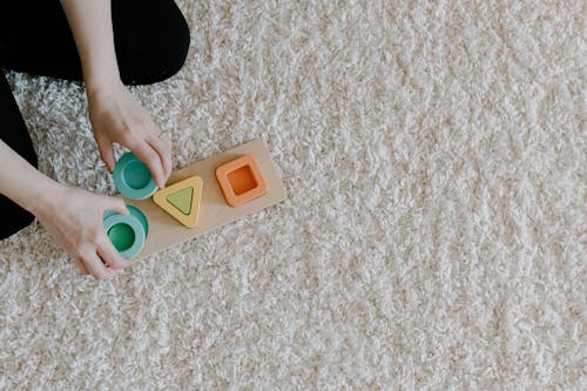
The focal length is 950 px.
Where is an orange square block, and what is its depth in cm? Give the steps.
Pixel: (241, 180)
Edge pixels: (230, 161), (252, 199)
Size in pixels = √((252 − 230)² + (199 − 161)²) = 44 px
Real size ≈ 5.7 cm
Depth = focal length × real size / size in pixels = 950 × 5.7 / 44 = 123.1 cm
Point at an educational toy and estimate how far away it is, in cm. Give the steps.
Pixel: (208, 199)
Edge pixels: (137, 256), (272, 163)
Size in pixels = √((272 − 137)² + (256 − 163)²) = 164 px
Real size ≈ 21.4 cm
Depth = focal length × real size / size in pixels = 950 × 21.4 / 164 = 124.0 cm
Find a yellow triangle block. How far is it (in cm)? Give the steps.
Pixel: (179, 203)
Edge pixels: (164, 210), (203, 184)
Size in pixels = √((203 − 164)² + (210 − 184)²) = 47 px
Real size ≈ 6.0 cm
Depth = focal length × real size / size in pixels = 950 × 6.0 / 47 = 121.3 cm
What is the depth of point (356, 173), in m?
1.268
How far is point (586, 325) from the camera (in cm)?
124.5
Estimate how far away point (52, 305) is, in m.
1.240
